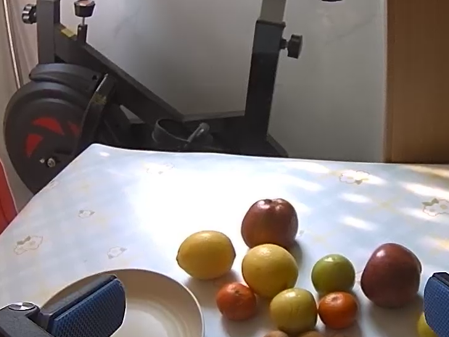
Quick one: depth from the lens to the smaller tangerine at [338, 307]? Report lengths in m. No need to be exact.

0.43

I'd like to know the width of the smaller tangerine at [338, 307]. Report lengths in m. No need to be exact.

0.04

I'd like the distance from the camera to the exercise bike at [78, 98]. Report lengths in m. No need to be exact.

1.13

